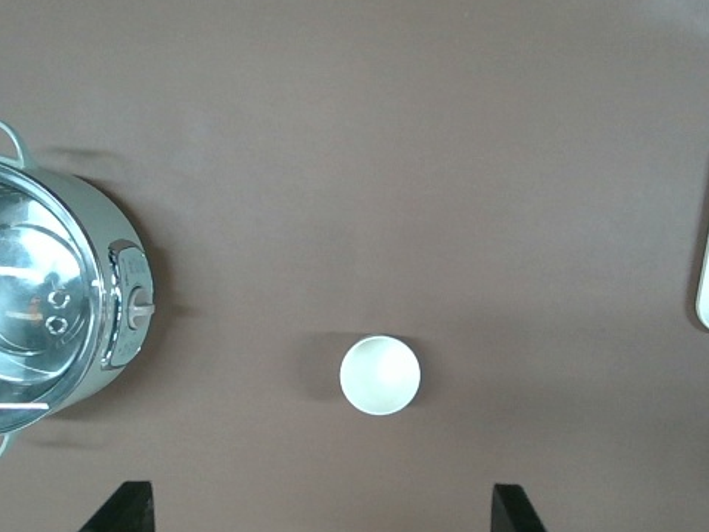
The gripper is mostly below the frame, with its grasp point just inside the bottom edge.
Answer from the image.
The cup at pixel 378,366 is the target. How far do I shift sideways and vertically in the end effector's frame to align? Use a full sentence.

Aligning the claw with the cup at pixel 378,366 in the gripper frame takes 2.9 centimetres right and 3.9 centimetres down.

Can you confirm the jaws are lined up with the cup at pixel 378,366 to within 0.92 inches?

No.

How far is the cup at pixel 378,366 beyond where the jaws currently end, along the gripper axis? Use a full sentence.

The approach depth from the fingertips to the cup at pixel 378,366 is about 39.5 centimetres.

